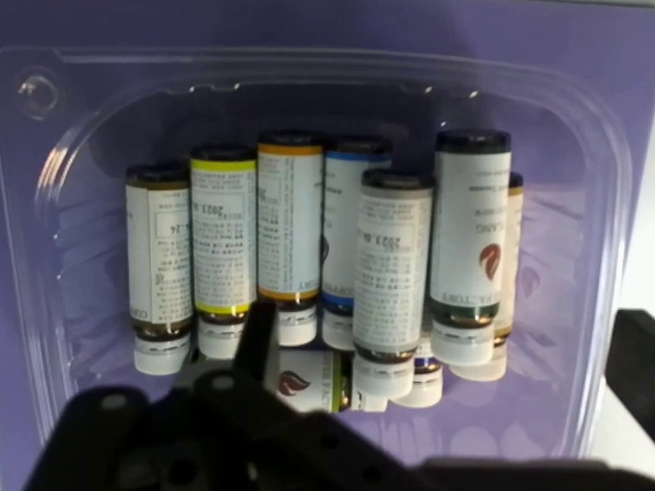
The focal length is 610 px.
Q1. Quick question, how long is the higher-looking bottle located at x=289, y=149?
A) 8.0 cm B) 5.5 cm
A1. A)

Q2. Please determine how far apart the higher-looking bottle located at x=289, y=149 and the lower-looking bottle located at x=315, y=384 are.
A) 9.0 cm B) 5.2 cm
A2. A)

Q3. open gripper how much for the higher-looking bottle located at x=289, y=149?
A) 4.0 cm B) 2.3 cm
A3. B)

